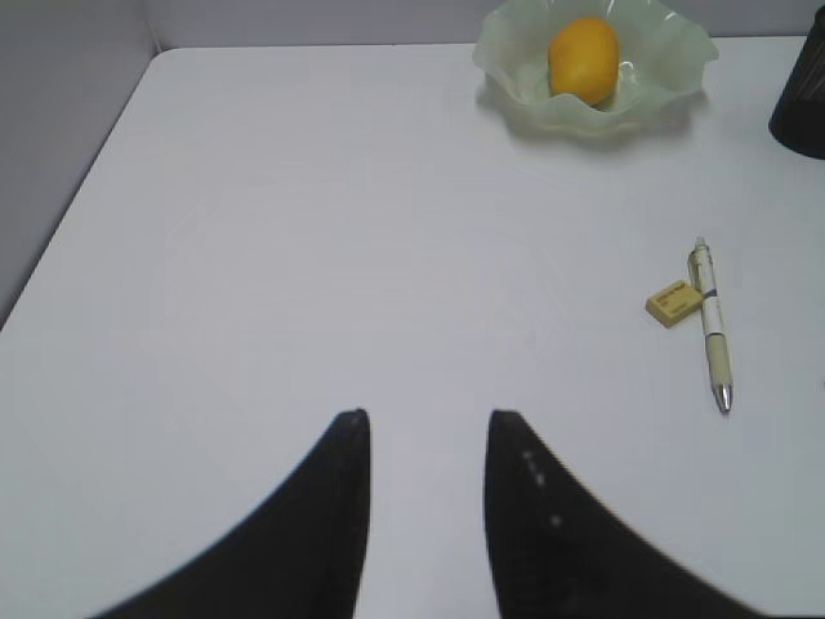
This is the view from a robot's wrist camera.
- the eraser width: 2 cm.
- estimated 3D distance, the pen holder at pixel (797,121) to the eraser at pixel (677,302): 23 cm.
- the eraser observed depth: 43 cm.
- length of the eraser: 3 cm.
